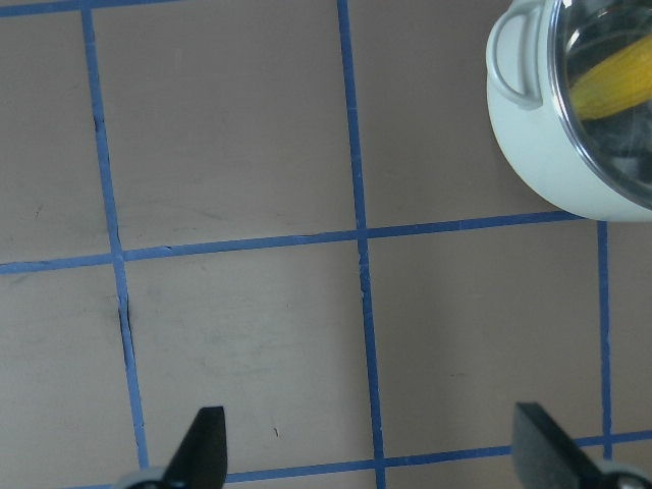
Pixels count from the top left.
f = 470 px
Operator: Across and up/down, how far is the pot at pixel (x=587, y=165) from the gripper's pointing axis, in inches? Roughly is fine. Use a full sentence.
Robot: It's 7 inches right and 4 inches up in the gripper's frame.
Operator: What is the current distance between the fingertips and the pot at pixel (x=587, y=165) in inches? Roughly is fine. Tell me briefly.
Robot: Distance from the fingertips to the pot: 11 inches.
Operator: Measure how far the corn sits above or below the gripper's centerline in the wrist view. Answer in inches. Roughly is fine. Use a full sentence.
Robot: In the wrist view, the vertical jog that puts the tool tip in line with the corn is 6 inches up.
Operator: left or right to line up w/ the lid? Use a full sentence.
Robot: To grasp the lid, the jaws have to slide right.
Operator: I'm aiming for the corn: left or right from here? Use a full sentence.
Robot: To line up with the corn, the gripper must shift right.
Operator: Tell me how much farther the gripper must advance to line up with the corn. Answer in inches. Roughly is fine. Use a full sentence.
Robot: In the pointing direction, the distance still to close between the jaws and the corn is 9 inches.
